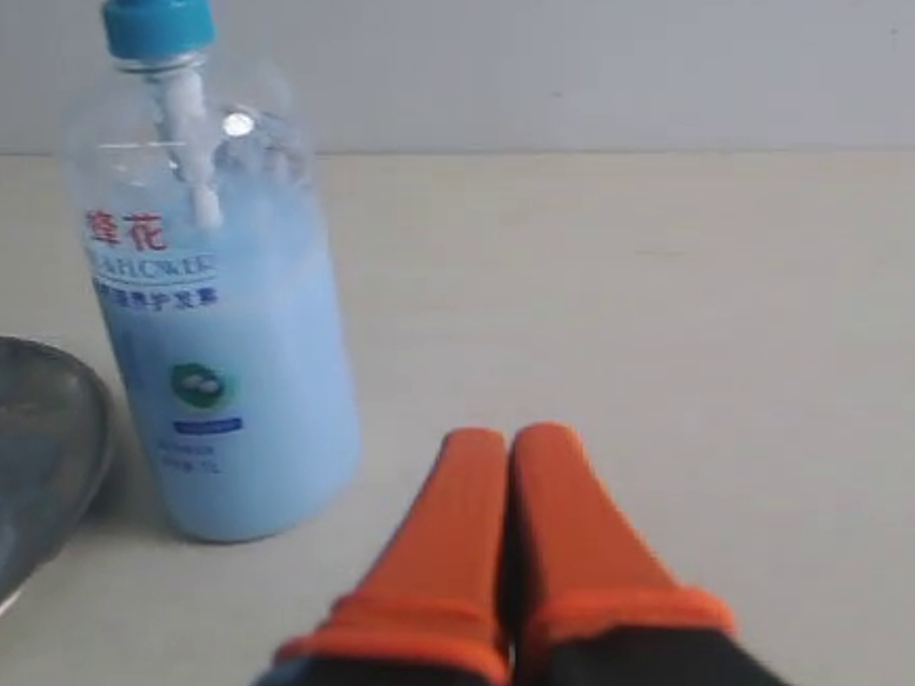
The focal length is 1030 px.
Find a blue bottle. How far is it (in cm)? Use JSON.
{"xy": [213, 367], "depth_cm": 37.0}
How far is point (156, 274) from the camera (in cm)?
35.3
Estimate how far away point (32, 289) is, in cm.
61.5
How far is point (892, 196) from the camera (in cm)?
61.4
